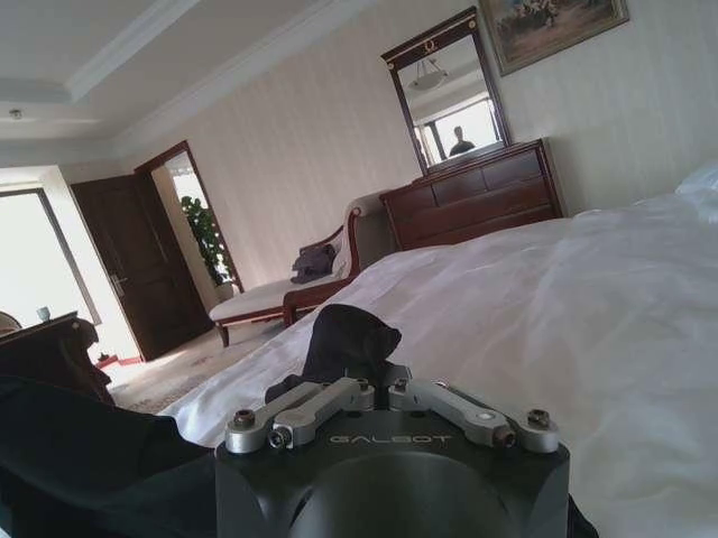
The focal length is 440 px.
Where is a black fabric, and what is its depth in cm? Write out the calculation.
Position in the image: (315, 260)
Edges: (293, 270), (334, 256)
Apparent span = sqrt((334 - 293)**2 + (270 - 256)**2) = 43 px
True span ~ 37.2 cm
Distance from the camera = focal length * true span / apparent span = 440 * 37.2 / 43 = 380.7 cm
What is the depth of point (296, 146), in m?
3.948
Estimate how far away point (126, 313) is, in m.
4.618
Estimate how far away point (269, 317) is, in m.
3.784
